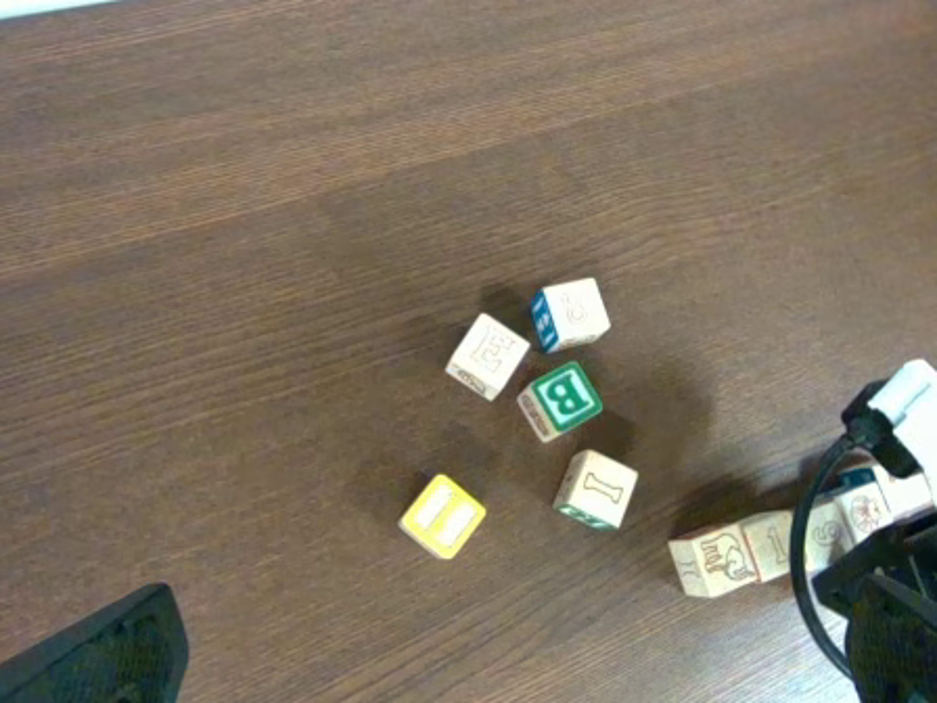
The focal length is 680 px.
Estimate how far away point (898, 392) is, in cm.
30.0
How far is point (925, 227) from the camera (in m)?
0.48
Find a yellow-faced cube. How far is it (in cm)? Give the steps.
Pixel: (442, 519)
Edge pixels: (421, 545), (463, 493)
Size in the image = √((463 − 421)² + (545 − 493)²) = 67 px
Actual size ≈ 3.1 cm
Depth = focal length × actual size ÷ size in the image = 680 × 3.1 ÷ 67 = 31.5 cm
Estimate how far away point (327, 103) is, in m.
0.40
